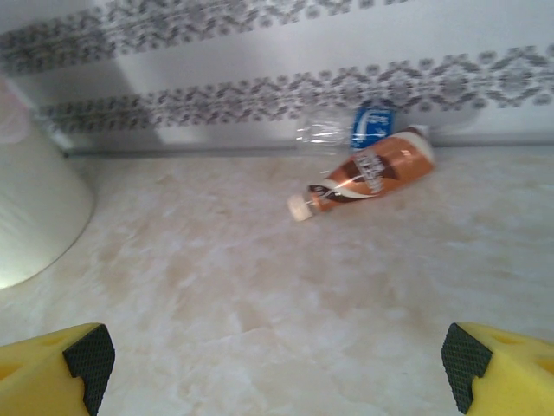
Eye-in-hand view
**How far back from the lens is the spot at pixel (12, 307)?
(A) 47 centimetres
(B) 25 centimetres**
A

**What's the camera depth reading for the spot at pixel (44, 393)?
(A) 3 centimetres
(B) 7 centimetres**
B

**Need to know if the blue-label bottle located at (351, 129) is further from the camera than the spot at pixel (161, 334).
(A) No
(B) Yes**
B

